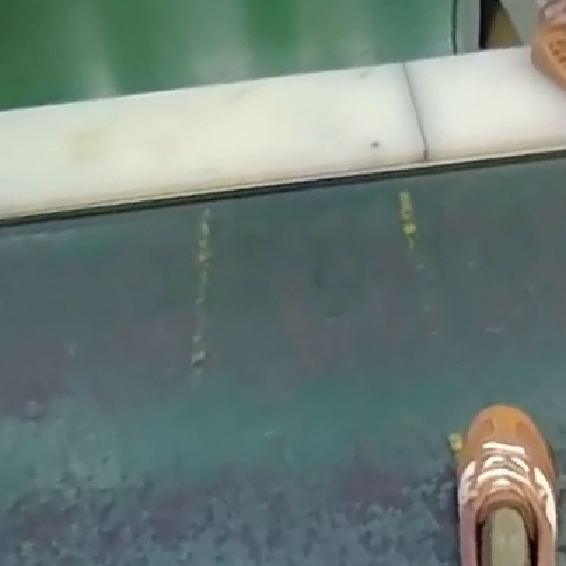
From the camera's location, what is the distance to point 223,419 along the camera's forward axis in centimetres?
87.2

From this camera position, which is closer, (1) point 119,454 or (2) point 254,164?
(1) point 119,454

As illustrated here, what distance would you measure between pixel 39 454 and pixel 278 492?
0.263 m

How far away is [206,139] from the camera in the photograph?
1.213 m

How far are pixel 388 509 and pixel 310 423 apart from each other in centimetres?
13.2

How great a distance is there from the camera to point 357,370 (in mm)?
891

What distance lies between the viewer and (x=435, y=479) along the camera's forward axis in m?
0.780

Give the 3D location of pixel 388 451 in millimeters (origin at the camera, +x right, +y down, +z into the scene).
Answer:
(106, 170, 812)

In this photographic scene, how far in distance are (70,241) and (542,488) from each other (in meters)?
0.720

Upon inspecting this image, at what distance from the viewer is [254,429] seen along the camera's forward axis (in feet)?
2.811

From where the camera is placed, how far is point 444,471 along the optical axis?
0.785 metres

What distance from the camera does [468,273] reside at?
966 millimetres

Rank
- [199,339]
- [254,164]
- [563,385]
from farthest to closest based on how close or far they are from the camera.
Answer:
[254,164], [199,339], [563,385]

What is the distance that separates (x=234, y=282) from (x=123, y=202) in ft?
0.759

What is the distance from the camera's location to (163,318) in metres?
1.021

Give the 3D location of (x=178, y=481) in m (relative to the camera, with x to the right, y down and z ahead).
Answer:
(-0.104, 0.199, 0.820)

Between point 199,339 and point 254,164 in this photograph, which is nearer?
point 199,339

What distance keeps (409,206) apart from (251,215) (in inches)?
8.33

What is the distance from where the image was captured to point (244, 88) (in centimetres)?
128.0

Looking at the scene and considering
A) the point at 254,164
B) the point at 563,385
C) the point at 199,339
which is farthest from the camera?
the point at 254,164

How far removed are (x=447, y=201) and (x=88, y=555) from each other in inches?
24.90

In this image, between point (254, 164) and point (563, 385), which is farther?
point (254, 164)

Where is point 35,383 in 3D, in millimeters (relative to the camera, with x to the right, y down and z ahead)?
(-281, 117, 966)
